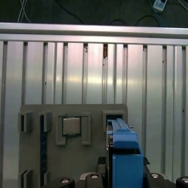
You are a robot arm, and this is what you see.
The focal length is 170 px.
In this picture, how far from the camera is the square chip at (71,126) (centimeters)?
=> 32.6cm
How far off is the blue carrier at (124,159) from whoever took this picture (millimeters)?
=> 114mm
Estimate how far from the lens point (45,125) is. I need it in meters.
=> 0.318m
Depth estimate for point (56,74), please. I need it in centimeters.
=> 35.3cm
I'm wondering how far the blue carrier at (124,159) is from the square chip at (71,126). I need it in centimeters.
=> 22.1cm
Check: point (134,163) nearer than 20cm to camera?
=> yep
